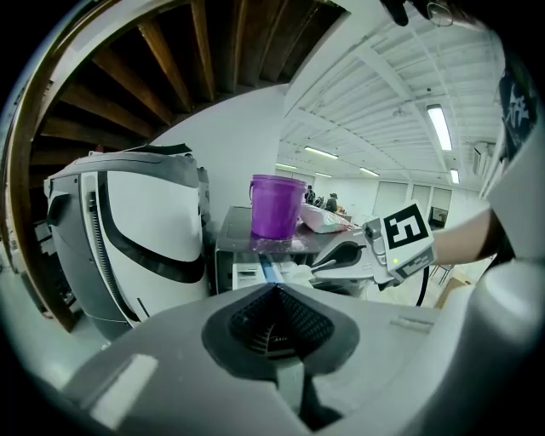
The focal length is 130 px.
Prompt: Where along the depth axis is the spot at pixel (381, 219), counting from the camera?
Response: 15.4 cm

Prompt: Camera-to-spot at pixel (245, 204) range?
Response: 175.9 cm

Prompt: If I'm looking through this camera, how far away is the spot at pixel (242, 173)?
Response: 159.1 cm

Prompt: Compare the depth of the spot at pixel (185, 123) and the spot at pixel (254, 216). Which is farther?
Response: the spot at pixel (185, 123)

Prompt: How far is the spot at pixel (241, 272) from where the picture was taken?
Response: 29.2 cm

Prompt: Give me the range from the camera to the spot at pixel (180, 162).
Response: 37.7 cm

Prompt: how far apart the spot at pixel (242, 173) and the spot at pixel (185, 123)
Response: 92.8 cm

